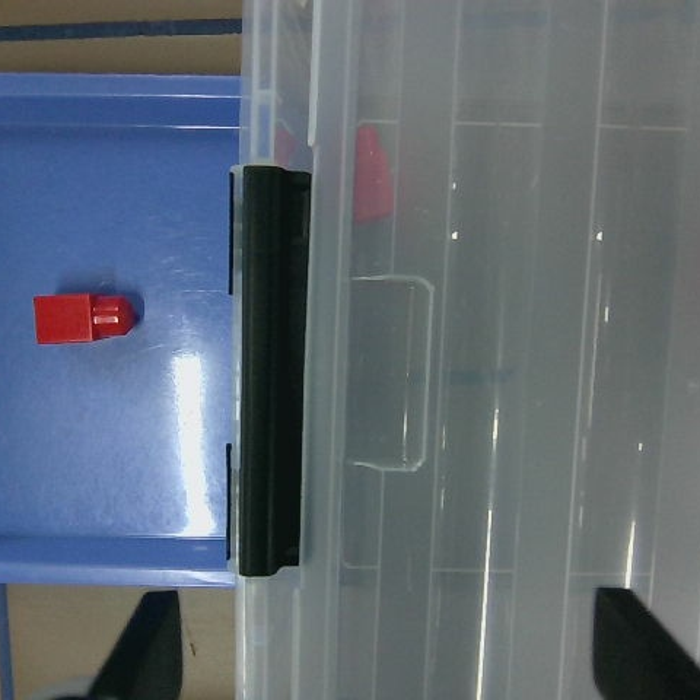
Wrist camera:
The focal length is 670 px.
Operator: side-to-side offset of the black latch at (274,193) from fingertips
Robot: The horizontal offset in the image from the tool tip to the black latch at (274,193) is 4.0 cm left.
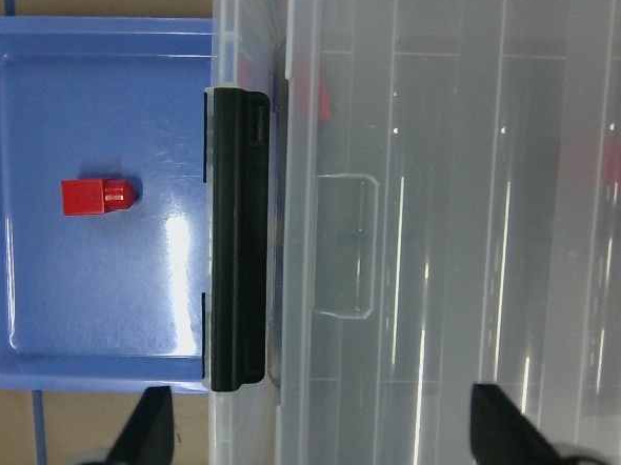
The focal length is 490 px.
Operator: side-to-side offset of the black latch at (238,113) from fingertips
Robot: The horizontal offset in the image from the tool tip to the black latch at (238,113) is 4.0 cm left.
